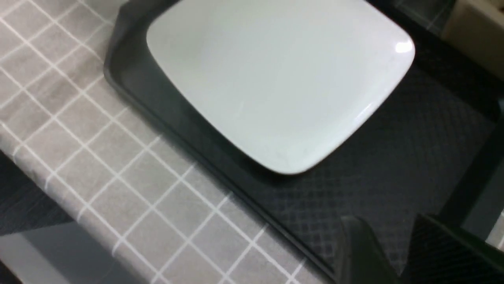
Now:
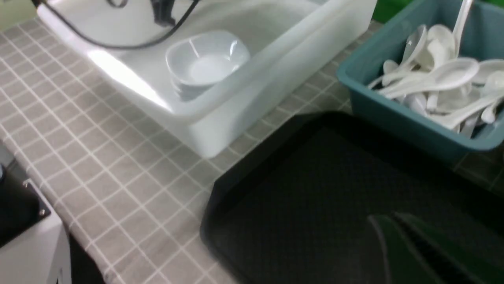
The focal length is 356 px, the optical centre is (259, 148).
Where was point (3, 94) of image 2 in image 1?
out of view
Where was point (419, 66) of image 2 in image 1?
out of view
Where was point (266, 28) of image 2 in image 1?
out of view
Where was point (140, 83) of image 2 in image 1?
out of view
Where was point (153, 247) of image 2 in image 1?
[45, 91]
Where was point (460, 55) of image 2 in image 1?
out of view
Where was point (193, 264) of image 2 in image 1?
[98, 109]
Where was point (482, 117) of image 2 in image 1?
out of view
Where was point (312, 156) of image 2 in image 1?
out of view
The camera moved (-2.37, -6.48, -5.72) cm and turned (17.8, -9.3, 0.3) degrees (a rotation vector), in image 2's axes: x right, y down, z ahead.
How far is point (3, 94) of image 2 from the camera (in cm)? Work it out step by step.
In image 1: out of view, so can't triangulate
Depth ≈ 67.1 cm
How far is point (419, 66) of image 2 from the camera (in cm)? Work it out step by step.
In image 1: out of view, so can't triangulate
Depth ≈ 58.4 cm
